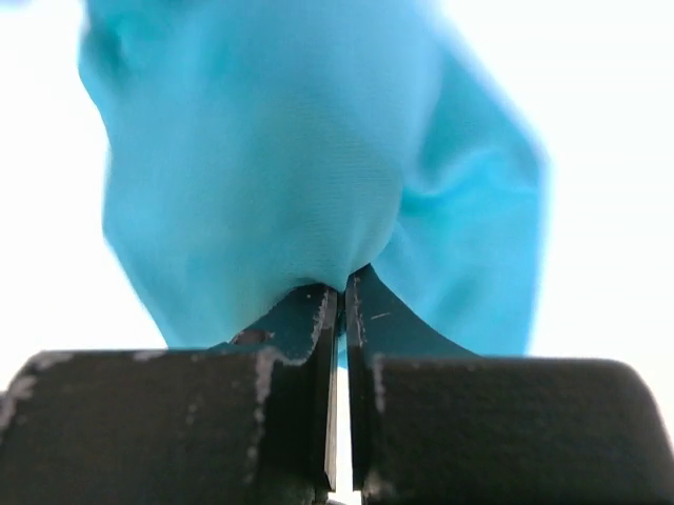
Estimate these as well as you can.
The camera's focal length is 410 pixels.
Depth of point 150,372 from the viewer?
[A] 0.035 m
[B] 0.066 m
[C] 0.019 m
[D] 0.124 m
[A]
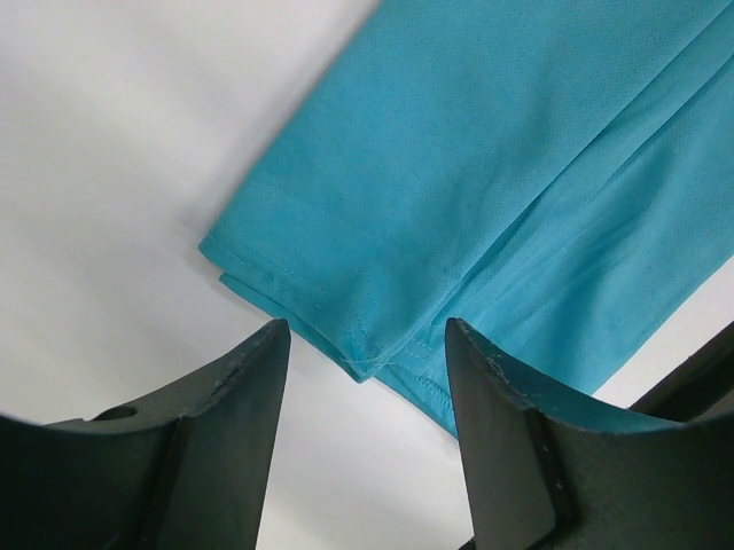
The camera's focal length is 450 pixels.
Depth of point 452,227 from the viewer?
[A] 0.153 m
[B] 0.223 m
[B]
